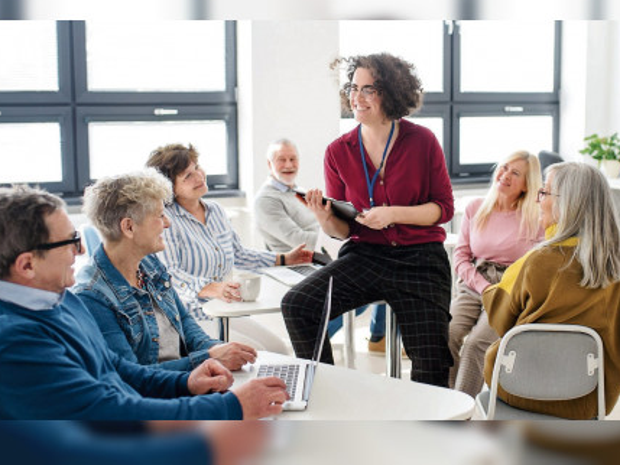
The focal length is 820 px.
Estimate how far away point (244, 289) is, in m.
2.672
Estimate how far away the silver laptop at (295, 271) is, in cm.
312.9
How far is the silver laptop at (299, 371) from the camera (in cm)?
185.4
